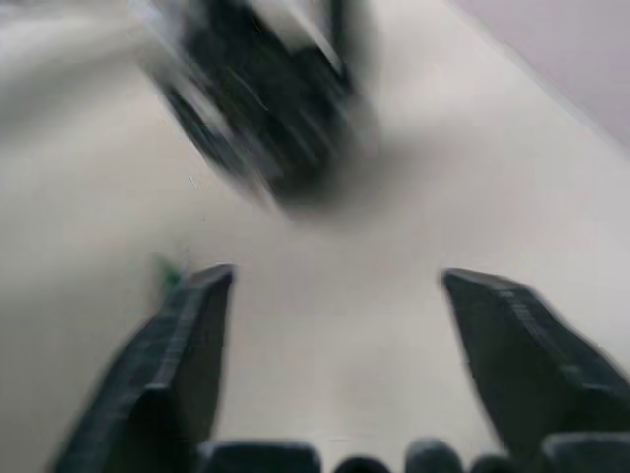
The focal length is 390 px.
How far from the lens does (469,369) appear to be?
0.090m

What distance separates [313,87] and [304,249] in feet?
0.301

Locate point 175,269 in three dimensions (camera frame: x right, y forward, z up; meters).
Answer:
(-0.079, 0.216, -0.020)

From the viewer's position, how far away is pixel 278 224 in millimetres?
230

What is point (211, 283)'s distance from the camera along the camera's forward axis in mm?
82

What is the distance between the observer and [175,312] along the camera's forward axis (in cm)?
7.1

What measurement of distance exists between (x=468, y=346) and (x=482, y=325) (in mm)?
10

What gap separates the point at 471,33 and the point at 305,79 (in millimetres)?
230

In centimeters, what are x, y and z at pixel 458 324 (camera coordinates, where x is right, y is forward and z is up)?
(3.6, 9.8, -2.3)

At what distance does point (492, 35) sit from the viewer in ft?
1.039

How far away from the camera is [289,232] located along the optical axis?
8.93 inches

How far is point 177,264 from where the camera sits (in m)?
0.217

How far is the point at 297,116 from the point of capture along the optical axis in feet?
0.541

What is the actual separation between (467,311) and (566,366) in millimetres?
30

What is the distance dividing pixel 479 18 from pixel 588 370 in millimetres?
355

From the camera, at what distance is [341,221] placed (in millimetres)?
229

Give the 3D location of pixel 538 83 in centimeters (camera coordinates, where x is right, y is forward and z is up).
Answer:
(16.6, 28.5, 11.3)
